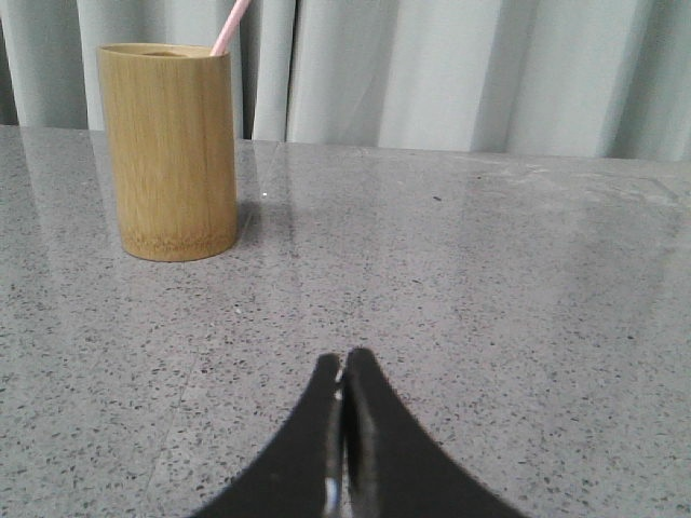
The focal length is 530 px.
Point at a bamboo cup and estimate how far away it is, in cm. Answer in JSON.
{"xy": [168, 149], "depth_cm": 31.3}
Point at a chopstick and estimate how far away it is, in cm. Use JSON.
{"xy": [229, 26], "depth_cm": 33.8}
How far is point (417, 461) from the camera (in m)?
0.072
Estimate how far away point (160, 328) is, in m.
0.278
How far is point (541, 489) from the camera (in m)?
0.201
